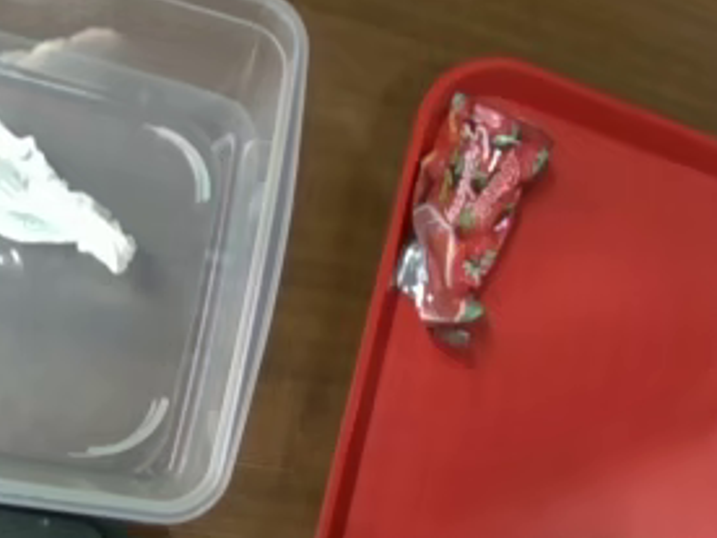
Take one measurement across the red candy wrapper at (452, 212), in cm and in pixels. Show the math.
True size ≈ 4.9 cm
Edges: (417, 198), (508, 236)
Size in pixels = √((508 - 417)² + (236 - 198)²) = 99 px
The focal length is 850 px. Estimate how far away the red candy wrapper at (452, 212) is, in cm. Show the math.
Distance from the camera = focal length × true size / size in pixels = 850 × 4.9 / 99 = 42.1 cm
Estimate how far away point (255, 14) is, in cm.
29.4
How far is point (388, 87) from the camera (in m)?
0.415
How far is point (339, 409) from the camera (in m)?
0.384
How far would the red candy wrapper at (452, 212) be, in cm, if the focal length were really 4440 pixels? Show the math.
Distance from the camera = focal length × true size / size in pixels = 4440 × 4.9 / 99 = 219.8 cm
